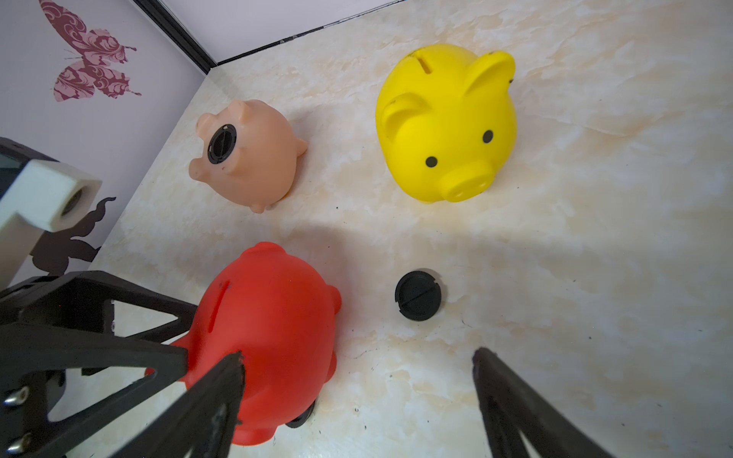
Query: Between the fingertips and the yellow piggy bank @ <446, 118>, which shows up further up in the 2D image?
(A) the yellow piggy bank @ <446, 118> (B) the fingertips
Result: A
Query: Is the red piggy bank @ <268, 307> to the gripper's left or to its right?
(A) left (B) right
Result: A
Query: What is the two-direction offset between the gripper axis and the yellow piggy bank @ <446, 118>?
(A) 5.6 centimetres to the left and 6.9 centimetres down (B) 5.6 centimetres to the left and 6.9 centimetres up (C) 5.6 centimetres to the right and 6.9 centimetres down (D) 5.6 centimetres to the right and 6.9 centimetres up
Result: D
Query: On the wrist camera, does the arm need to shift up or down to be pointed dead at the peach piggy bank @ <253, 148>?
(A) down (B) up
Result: B
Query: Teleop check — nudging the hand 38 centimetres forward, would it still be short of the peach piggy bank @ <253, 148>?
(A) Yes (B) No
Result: B
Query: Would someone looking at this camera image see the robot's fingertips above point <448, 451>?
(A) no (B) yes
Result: B
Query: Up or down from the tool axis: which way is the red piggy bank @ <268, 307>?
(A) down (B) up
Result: A
